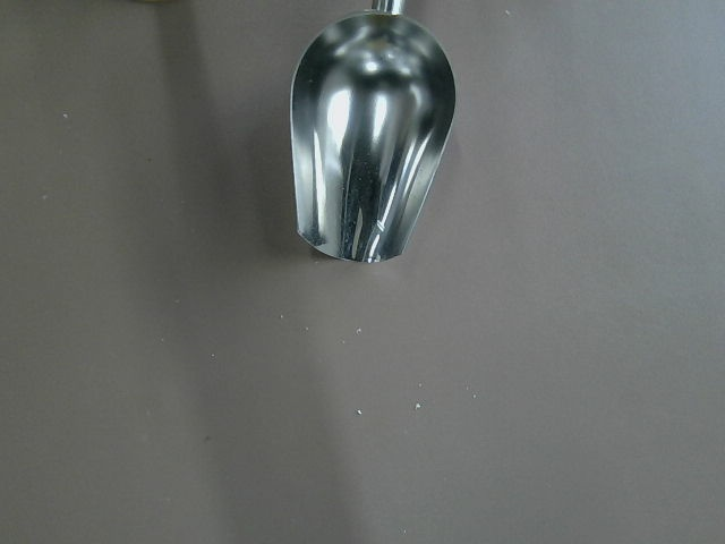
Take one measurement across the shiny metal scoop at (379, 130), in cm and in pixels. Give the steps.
Real size ≈ 9.4 cm
Edges: (292, 130), (449, 130)
Apparent size = 449 - 292 = 157 px
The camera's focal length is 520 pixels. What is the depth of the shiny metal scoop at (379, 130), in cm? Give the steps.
Depth = focal length · real size / apparent size = 520 · 9.4 / 157 = 31.1 cm
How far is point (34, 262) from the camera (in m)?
0.361
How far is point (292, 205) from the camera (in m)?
0.350
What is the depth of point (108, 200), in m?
0.356
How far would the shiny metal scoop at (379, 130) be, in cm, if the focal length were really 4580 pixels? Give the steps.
Depth = focal length · real size / apparent size = 4580 · 9.4 / 157 = 274.2 cm
